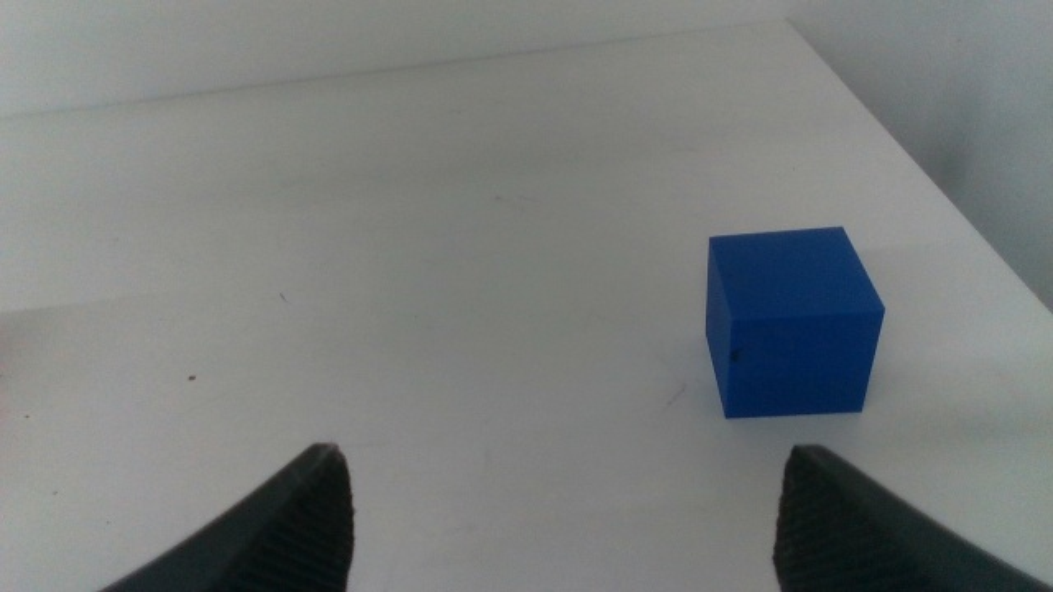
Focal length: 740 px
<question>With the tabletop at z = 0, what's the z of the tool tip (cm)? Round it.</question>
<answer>12</answer>
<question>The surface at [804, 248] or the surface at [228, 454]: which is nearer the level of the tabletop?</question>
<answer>surface at [228, 454]</answer>
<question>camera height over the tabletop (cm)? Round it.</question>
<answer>22</answer>
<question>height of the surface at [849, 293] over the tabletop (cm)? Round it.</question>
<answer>5</answer>
